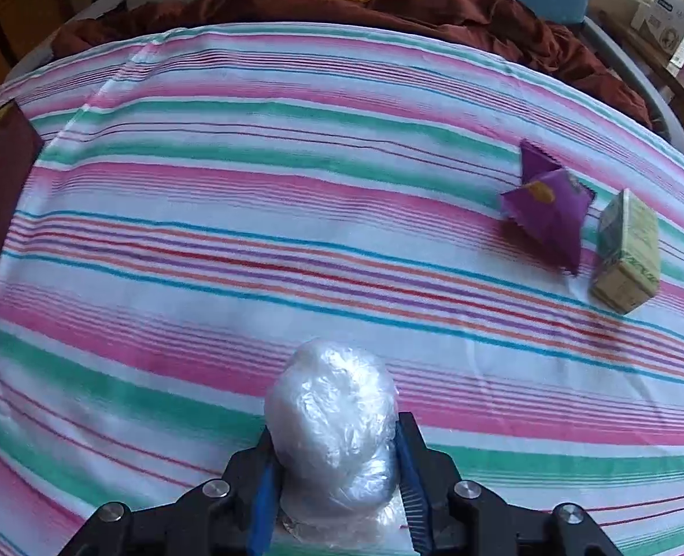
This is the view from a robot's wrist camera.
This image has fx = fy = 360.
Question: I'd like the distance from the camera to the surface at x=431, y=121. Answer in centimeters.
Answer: 20.8

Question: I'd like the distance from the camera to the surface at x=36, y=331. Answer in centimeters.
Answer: 12.6

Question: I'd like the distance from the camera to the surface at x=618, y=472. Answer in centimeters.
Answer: 11.2

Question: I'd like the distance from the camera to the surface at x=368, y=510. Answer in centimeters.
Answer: 8.6

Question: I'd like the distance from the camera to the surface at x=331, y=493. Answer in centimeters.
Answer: 8.6

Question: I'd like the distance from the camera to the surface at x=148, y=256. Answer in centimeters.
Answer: 15.0

